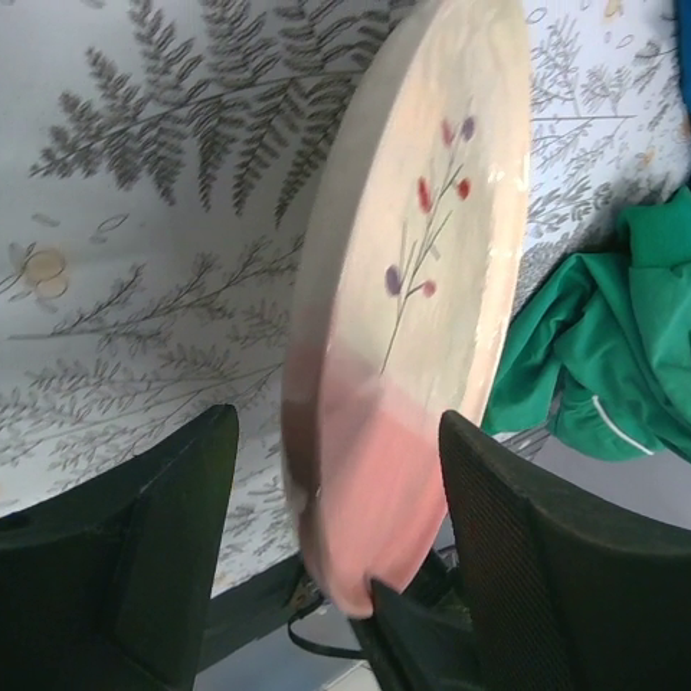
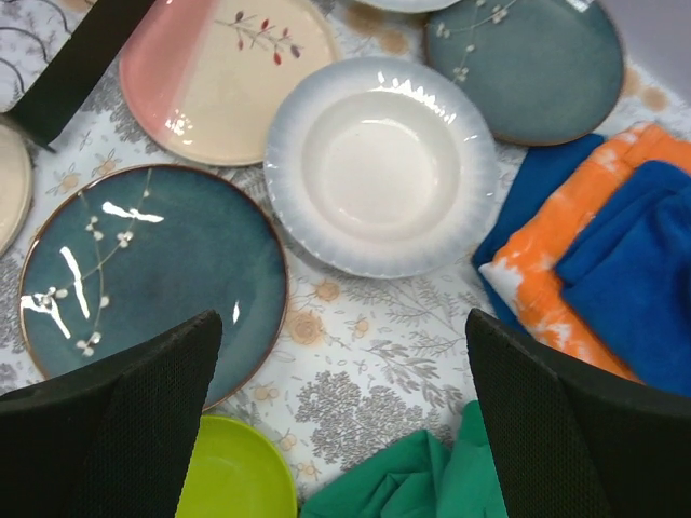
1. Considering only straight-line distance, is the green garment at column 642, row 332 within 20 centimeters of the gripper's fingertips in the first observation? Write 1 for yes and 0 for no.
0
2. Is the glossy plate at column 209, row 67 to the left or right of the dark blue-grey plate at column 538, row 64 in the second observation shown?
Left
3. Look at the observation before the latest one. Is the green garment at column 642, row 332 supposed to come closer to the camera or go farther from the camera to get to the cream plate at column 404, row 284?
Closer
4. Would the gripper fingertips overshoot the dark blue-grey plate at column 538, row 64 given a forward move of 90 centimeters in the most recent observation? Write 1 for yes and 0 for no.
1
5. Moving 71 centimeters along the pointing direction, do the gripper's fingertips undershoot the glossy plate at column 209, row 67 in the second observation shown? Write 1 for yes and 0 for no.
0
